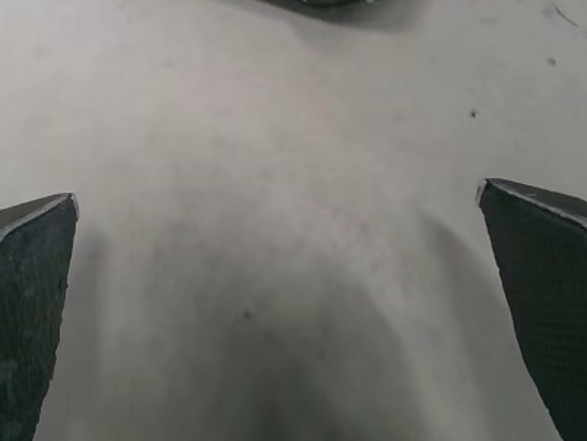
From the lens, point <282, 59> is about 0.155m away.
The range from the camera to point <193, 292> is 0.114m.
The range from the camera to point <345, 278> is 0.117m.
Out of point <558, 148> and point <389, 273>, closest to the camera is point <389, 273>.
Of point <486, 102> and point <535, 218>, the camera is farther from point <486, 102>.
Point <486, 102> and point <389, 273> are 0.057m apart.
